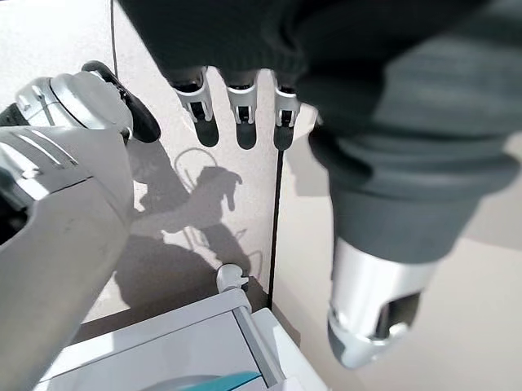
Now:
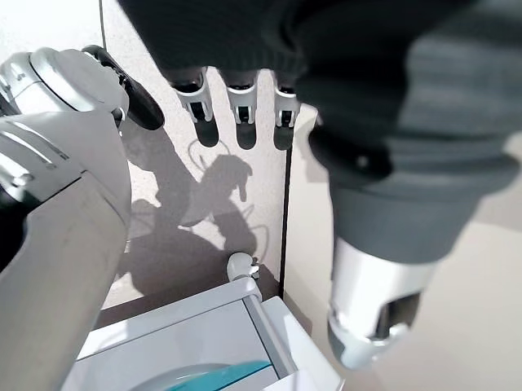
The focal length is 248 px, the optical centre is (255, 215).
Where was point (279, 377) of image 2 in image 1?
[268, 386]
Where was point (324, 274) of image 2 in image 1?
[312, 286]
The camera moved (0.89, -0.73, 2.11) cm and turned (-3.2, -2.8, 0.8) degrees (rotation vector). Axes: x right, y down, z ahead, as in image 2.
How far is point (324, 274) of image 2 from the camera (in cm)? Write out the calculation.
In image 1: (312, 286)
Lens distortion: small
With the camera's turn undone = (312, 286) rotated by (3.2, 2.8, -0.8) degrees = (325, 271)
Shift in y = 271 - 274 = -3 px, too small to triangulate
Estimated depth ≈ 75.0 cm
